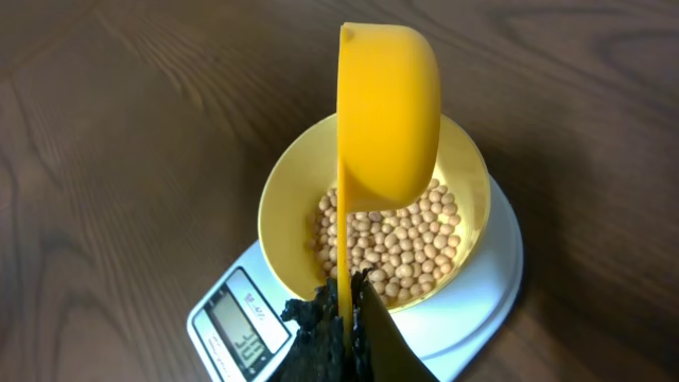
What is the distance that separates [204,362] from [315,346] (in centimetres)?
20.3

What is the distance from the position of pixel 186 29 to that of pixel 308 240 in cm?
44.6

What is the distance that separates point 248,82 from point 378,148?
32.9 cm

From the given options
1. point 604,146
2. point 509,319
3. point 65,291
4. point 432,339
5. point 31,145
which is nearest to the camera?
point 432,339

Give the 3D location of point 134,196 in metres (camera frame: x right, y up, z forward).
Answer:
(-0.212, -0.008, 0.359)

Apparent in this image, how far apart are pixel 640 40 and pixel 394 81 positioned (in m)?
0.278

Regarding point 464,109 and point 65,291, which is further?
point 65,291

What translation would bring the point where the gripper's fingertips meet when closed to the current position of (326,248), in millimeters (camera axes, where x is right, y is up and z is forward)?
(-6, -1, 110)

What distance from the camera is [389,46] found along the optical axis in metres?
0.105

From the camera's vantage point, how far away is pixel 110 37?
0.576 m

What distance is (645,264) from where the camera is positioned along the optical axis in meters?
0.191

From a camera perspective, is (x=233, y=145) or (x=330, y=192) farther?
(x=233, y=145)

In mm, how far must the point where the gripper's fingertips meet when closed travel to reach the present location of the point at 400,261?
98

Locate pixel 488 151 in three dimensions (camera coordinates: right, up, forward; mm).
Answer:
(113, 28, 255)

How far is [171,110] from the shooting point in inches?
16.23

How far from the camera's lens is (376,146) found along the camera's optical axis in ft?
0.330

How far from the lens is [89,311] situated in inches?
11.95

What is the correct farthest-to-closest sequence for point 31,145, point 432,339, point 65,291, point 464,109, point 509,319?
point 31,145 → point 65,291 → point 464,109 → point 509,319 → point 432,339

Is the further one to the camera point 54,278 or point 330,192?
point 54,278

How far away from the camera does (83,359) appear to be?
0.281 metres

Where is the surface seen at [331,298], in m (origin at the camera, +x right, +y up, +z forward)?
(-0.001, -0.029, 0.090)

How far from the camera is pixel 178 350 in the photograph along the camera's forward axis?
257 millimetres

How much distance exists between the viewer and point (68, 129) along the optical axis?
47.1 cm

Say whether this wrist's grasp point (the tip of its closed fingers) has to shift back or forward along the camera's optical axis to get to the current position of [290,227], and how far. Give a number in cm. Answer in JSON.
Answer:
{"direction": "forward", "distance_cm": 10.7}

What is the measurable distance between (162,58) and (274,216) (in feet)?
1.336

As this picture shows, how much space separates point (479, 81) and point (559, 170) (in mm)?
102

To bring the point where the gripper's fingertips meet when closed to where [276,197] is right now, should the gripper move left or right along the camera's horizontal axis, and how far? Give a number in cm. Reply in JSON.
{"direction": "left", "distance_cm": 3.5}
